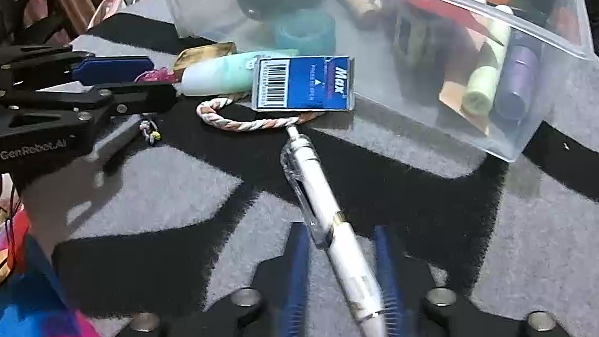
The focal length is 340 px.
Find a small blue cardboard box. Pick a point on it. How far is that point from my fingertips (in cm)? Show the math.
Where the fingertips would meet: pixel (340, 244), depth ≈ 12.9 cm
Small blue cardboard box: pixel (303, 83), depth ≈ 16.1 cm
Forward = object depth - fingertip depth = 16.1 - 12.9 = 3.2 cm
Right of the fingertips ≈ -1.8 cm
Down from the fingertips ≈ -7.0 cm
Total distance = √(forward² + right² + down²) = √(3.2² + (-1.8)² + (-7.0)²) = 7.9 cm
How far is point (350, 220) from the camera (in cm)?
13.4
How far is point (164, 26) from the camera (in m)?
0.244
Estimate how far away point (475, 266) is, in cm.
12.0
